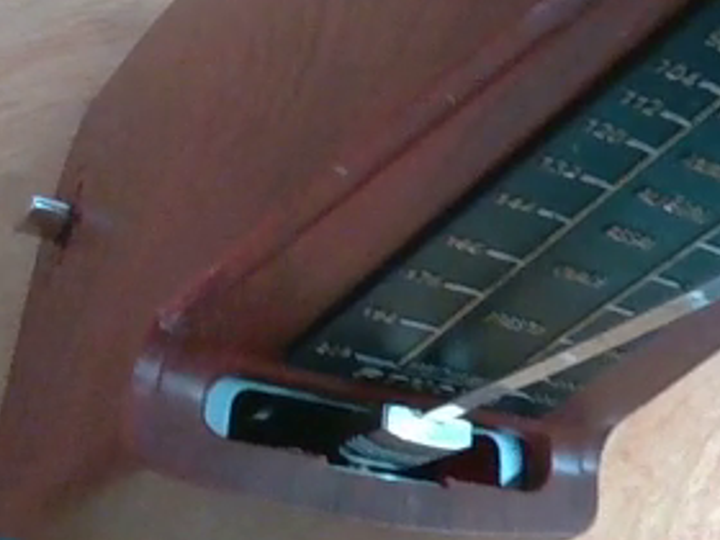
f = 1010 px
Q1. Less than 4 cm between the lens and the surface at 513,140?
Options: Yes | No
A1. No

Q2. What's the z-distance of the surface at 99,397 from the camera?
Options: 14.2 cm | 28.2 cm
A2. 14.2 cm

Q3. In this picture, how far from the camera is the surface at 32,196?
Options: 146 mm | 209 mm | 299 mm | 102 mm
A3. 209 mm

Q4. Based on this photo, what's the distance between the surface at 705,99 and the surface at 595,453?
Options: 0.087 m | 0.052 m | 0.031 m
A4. 0.087 m

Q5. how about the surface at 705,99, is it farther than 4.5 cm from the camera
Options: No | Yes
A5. Yes

